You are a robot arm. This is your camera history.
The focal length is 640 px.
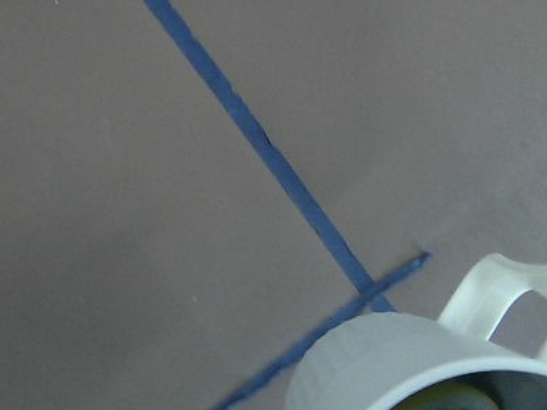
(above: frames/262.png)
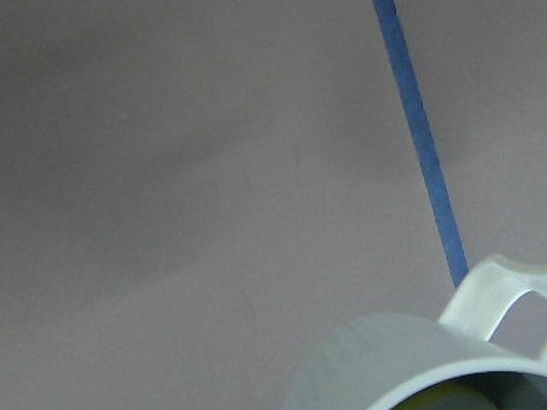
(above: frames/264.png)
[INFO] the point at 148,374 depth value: 359 millimetres
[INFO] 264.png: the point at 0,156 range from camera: 311 millimetres
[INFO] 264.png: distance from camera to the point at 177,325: 351 millimetres
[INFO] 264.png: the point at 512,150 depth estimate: 337 millimetres
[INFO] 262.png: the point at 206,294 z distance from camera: 331 millimetres
